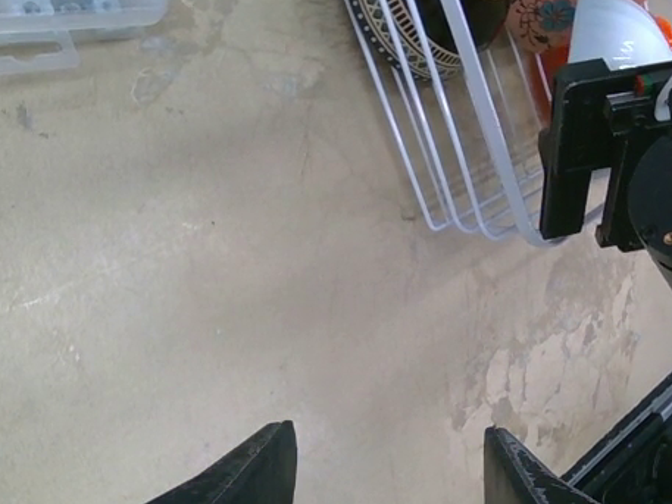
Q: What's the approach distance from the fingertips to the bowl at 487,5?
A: 31.1 centimeters
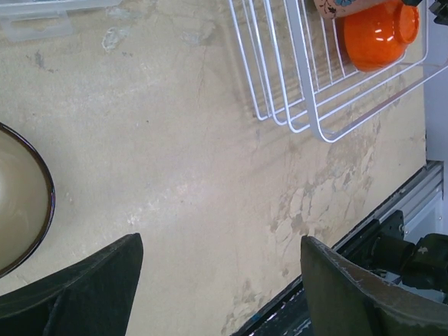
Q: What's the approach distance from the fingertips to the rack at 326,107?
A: 31.9 centimeters
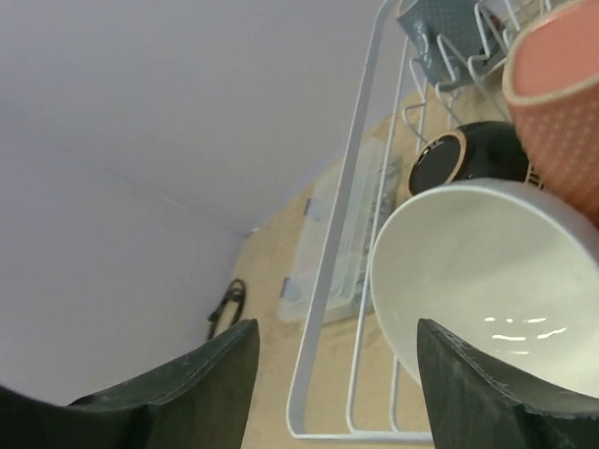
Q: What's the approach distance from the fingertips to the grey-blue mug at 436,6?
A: 29.3 centimeters
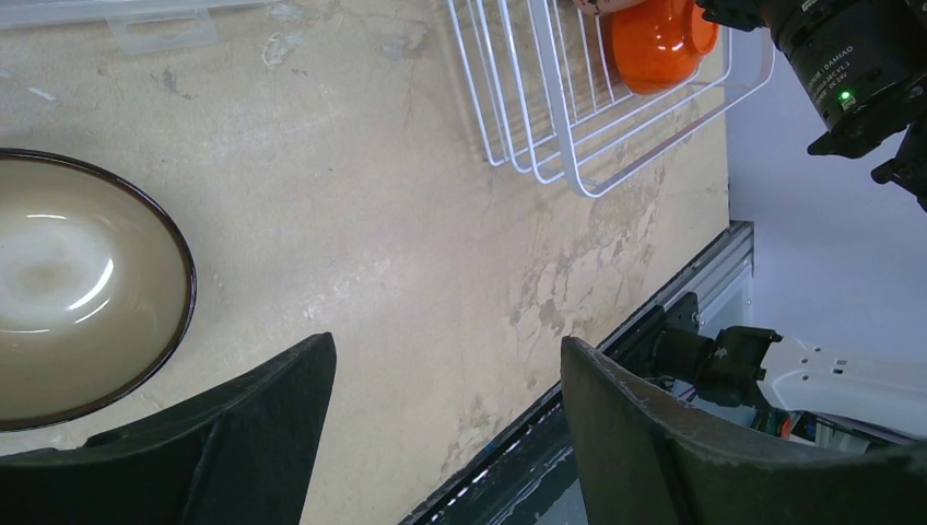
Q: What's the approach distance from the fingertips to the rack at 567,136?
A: 17.0 centimeters
